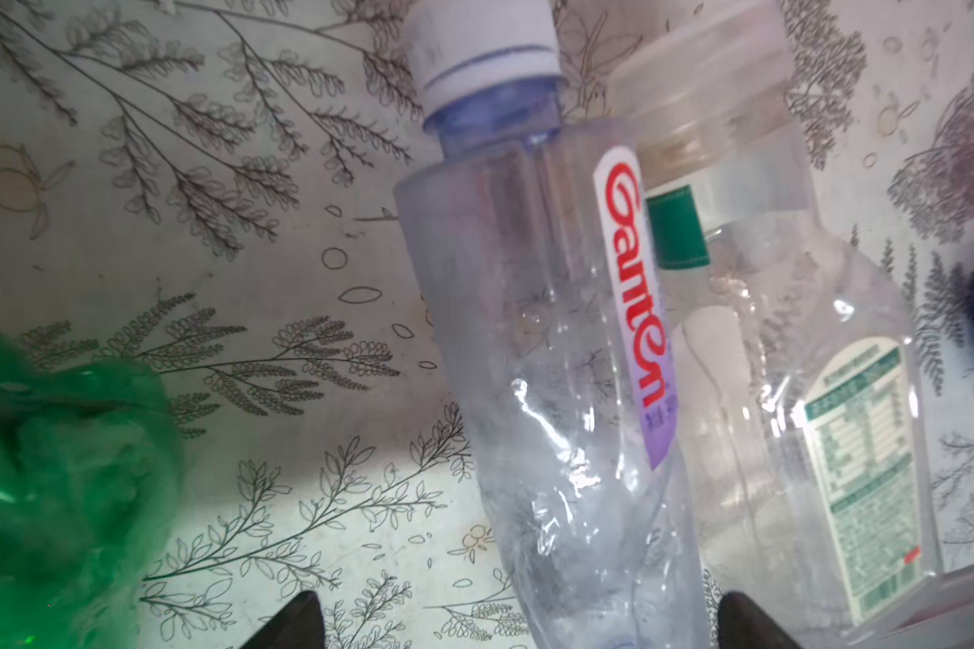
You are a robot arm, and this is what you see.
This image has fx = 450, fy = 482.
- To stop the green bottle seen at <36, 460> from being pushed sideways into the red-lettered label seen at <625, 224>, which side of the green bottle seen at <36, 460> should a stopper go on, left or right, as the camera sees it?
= right
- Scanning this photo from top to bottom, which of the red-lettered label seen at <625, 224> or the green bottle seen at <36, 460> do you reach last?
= the green bottle
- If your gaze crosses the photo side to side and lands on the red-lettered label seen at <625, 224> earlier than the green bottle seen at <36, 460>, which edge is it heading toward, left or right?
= left
